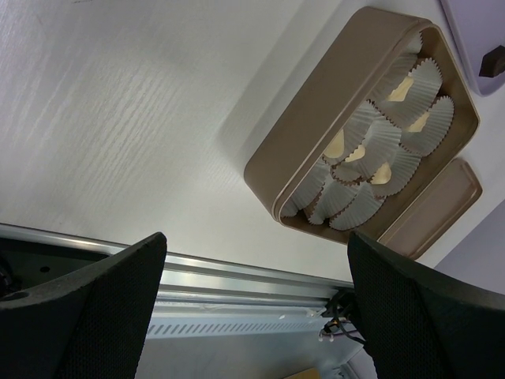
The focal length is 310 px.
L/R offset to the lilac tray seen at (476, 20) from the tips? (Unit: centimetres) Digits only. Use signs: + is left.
-21.9
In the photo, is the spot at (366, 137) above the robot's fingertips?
yes
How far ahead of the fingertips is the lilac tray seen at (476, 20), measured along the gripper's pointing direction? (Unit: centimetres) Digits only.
24.3
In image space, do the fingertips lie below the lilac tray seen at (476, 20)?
yes
